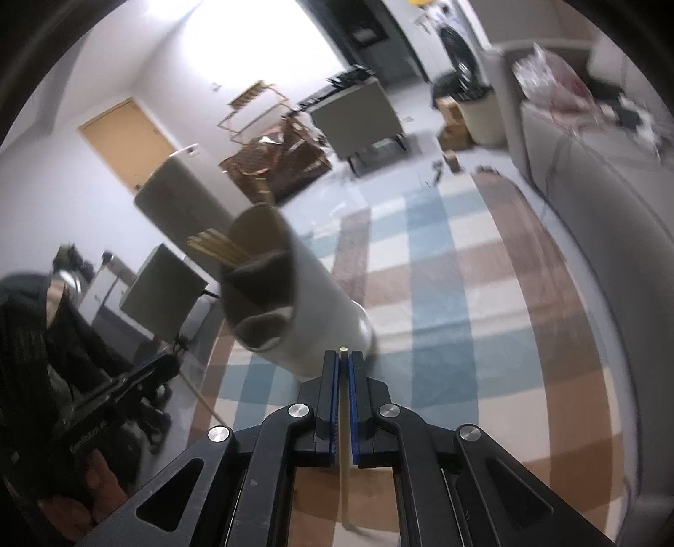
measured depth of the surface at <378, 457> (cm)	6.6
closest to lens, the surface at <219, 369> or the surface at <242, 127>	surface at <219, 369>
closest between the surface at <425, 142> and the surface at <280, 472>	surface at <280, 472>
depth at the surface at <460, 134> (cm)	102.0
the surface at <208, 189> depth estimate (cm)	88.4
